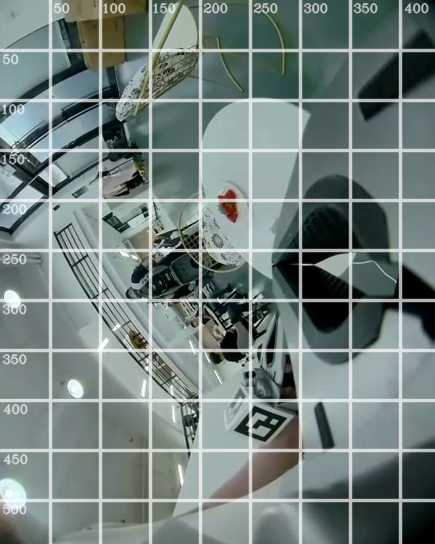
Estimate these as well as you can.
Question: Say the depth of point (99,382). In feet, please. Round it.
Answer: 12

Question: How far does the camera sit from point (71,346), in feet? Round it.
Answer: 11

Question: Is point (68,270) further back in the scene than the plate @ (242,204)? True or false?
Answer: true

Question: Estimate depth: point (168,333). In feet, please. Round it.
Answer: 16

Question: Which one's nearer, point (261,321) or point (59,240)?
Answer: point (261,321)

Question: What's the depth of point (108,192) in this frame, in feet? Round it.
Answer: 11

